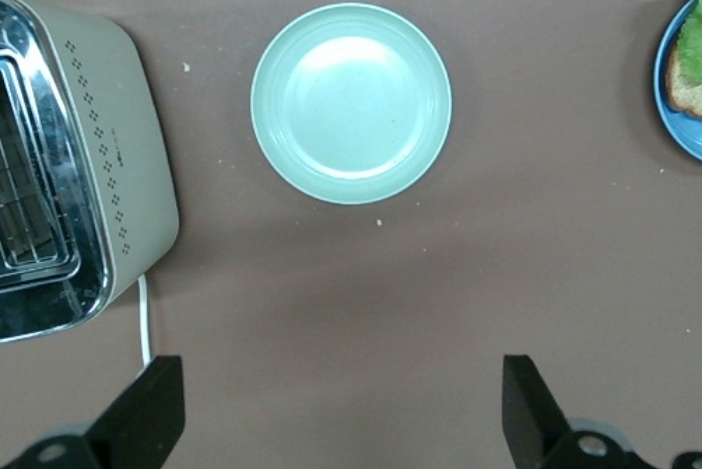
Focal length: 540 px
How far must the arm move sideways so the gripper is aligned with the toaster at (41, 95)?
Left: 22.2 centimetres.
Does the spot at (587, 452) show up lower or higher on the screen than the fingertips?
Lower.
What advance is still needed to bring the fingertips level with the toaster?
21.3 centimetres.
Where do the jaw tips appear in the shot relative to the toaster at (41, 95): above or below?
Below.
